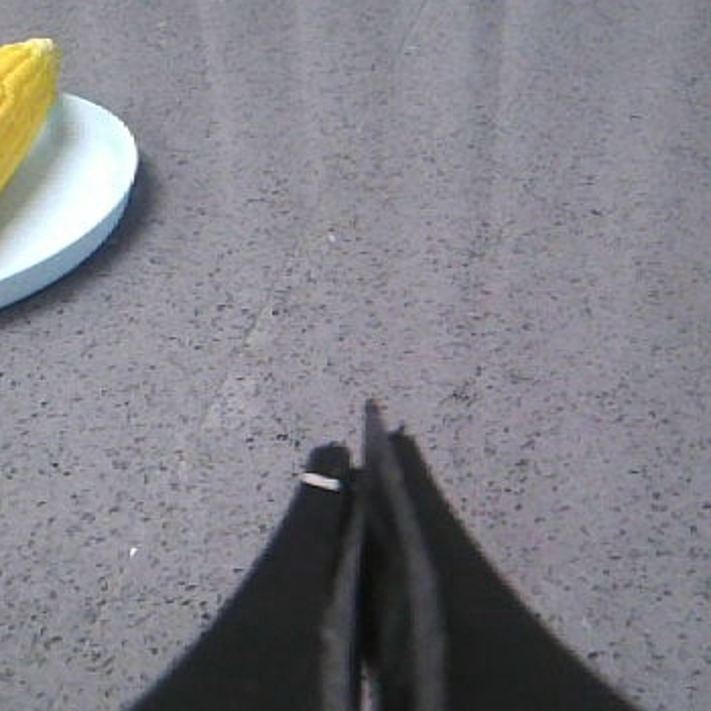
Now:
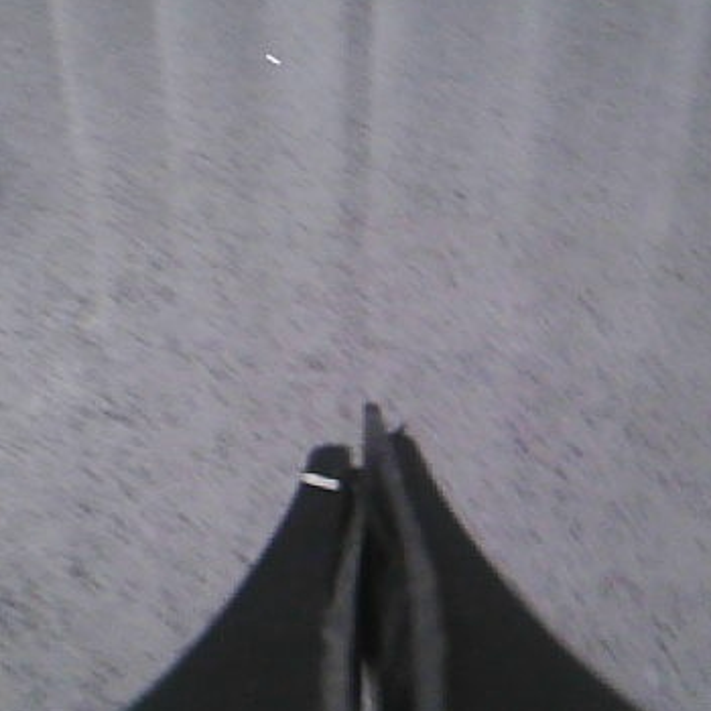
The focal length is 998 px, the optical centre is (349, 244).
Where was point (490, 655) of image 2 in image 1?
on the gripper
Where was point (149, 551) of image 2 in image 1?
hidden
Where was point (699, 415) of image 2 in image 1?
out of view
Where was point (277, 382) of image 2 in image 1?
[426, 411]
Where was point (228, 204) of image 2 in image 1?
[374, 214]
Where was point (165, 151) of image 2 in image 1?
[312, 152]
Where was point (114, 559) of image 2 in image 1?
hidden
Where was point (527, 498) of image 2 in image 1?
[658, 546]
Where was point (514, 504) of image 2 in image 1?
[647, 551]
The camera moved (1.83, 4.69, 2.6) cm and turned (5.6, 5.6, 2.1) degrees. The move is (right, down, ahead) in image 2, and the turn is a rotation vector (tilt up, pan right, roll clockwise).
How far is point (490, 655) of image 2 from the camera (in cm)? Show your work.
In image 1: it moves with the camera, so can't triangulate
Estimated depth ≈ 7.2 cm
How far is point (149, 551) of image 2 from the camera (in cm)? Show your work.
In image 1: hidden, so can't triangulate
Estimated depth ≈ 25.3 cm
